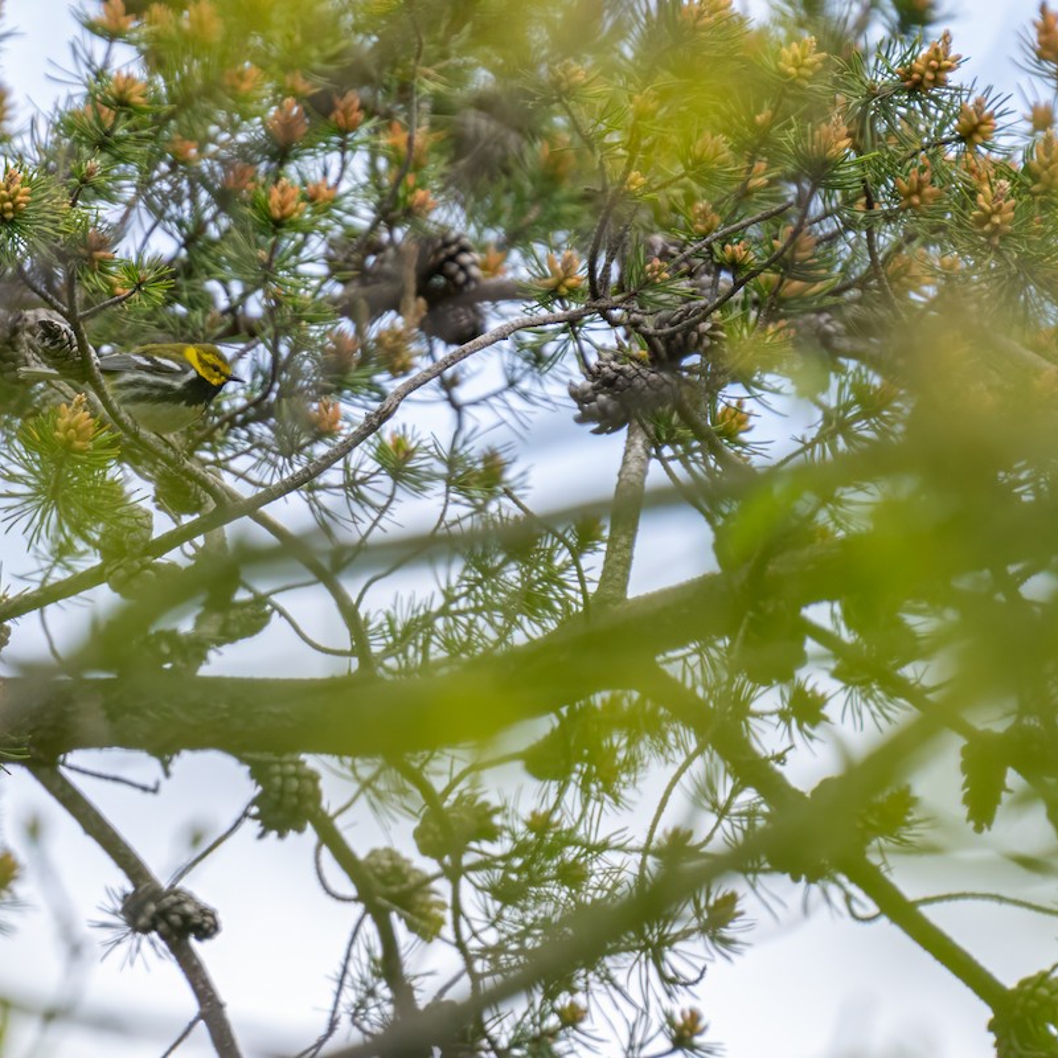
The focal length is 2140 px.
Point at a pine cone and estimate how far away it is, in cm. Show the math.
Position in the image: (619, 394)
Edge pixels: (571, 398), (676, 384)
Apparent size = sqrt((676 - 571)^2 + (398 - 384)^2) = 106 px
Real size: about 4.5 cm
Depth = focal length * real size / apparent size = 2140 * 4.5 / 106 = 90.8 cm
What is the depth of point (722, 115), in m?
0.870
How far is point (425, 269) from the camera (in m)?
1.189
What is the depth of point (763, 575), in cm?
49.4
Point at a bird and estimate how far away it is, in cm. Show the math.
Position in the image: (158, 382)
Edge pixels: (20, 374), (242, 381)
Apparent size = sqrt((242 - 20)^2 + (381 - 374)^2) = 222 px
Real size: about 11.9 cm
Depth = focal length * real size / apparent size = 2140 * 11.9 / 222 = 114.7 cm
